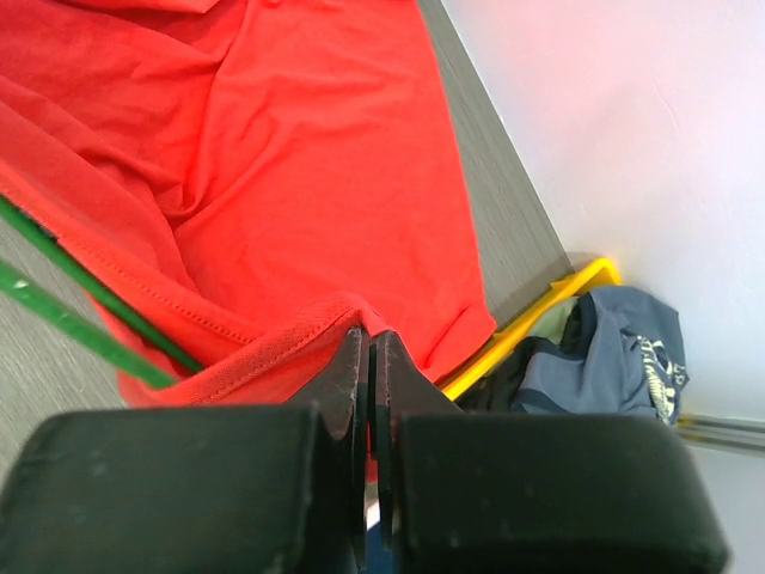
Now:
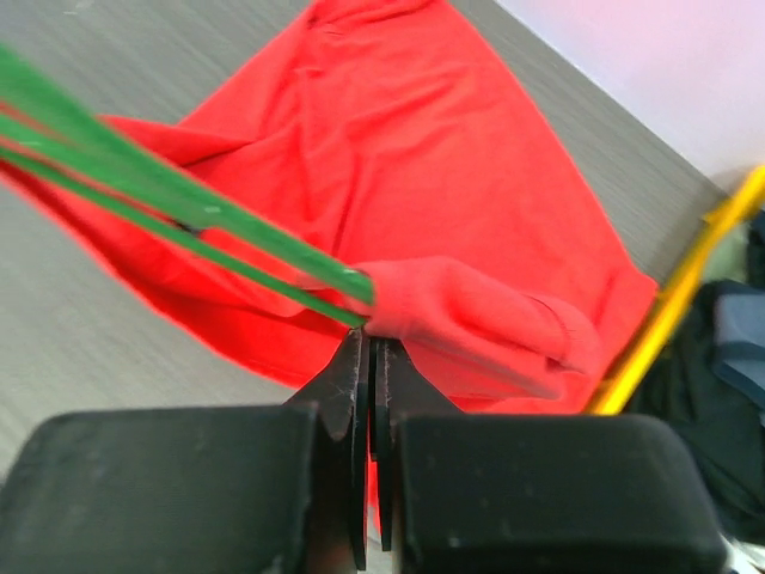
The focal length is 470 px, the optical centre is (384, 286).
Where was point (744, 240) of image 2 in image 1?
[569, 312]
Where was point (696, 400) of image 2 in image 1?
hidden
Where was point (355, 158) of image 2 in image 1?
[277, 119]
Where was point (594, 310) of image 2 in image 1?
[440, 331]
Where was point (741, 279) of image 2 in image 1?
[556, 342]
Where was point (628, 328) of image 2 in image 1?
[461, 354]
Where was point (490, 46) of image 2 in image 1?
[436, 66]
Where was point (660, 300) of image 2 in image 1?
[494, 339]
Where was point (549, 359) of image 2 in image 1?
hidden
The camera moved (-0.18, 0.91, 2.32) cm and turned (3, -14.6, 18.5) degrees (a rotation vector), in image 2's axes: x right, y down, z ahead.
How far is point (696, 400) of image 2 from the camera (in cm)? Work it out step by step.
Same point in image 1: hidden, so can't triangulate
Depth ≈ 37.8 cm
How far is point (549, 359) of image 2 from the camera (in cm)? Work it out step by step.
Same point in image 1: hidden, so can't triangulate
Depth ≈ 15.7 cm
